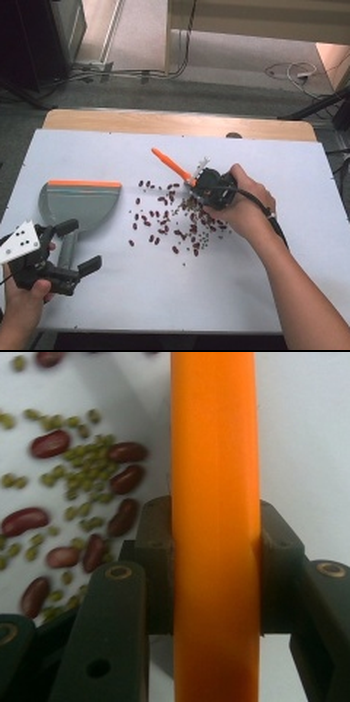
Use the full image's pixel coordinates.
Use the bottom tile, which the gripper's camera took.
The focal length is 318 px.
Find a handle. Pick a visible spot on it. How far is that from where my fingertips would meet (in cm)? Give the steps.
Where the fingertips would meet: at (206, 545), depth ≈ 11.2 cm
Handle: at (216, 440), depth ≈ 6.7 cm
Ahead = object depth − fingertip depth = 6.7 − 11.2 = -4.5 cm
Right of the fingertips ≈ -0.2 cm
Down from the fingertips ≈ -2.5 cm
Total distance = √(ahead² + right² + down²) = √((-4.5)² + (-0.2)² + (-2.5)²) = 5.2 cm
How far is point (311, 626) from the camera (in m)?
0.063
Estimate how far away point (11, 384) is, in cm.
11.9
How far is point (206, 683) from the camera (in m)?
0.070
